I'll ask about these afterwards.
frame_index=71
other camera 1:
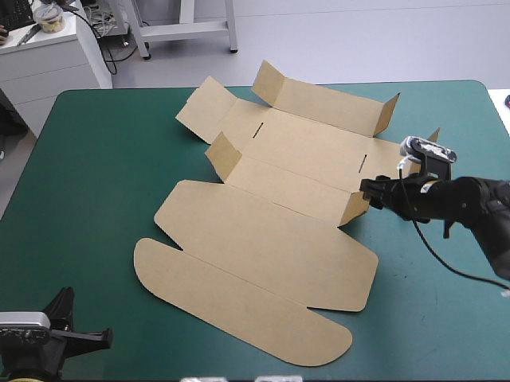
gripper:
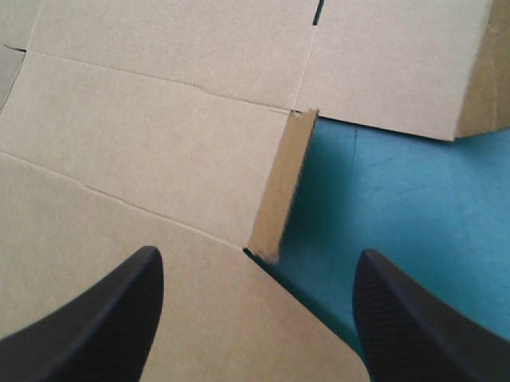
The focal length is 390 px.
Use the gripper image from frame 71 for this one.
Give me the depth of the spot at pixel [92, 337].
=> Around 74 mm.
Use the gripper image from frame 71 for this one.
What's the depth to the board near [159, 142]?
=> Around 313 mm.
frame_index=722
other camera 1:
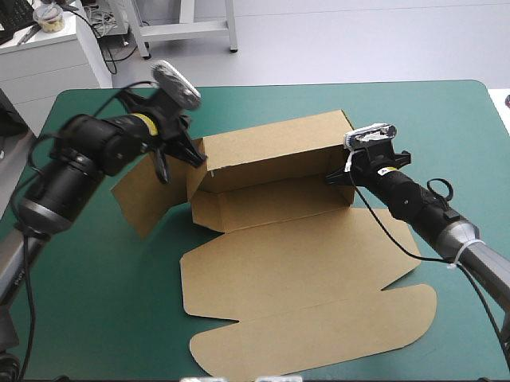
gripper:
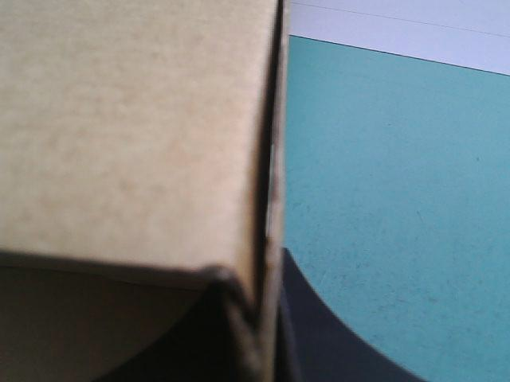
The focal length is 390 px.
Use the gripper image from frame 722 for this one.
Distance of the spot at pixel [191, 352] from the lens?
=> Around 67 mm.
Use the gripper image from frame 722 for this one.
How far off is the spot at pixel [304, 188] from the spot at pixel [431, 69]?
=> Around 224 mm.
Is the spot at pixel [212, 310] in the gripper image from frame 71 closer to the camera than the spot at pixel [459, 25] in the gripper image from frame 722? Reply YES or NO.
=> YES.
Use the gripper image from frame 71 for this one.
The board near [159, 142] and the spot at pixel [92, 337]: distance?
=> Around 249 mm.
